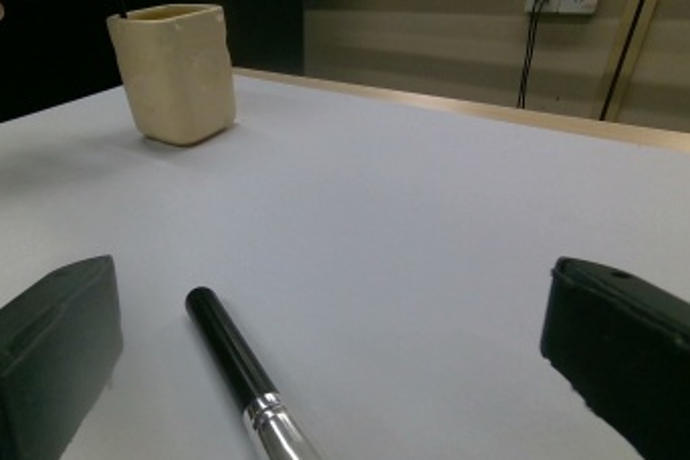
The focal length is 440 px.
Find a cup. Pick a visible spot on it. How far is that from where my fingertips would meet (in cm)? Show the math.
Where the fingertips would meet: pixel (324, 266), depth ≈ 11.2 cm
Cup: pixel (172, 57), depth ≈ 35.9 cm
Forward = object depth - fingertip depth = 35.9 - 11.2 = 24.7 cm
Right of the fingertips ≈ -10.5 cm
Down from the fingertips ≈ -15.8 cm
Straight-line distance = √(forward² + right² + down²) = √(24.7² + (-10.5)² + (-15.8)²) = 31.1 cm
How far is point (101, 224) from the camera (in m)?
0.31
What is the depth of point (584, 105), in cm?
126.3
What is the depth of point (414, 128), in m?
0.40
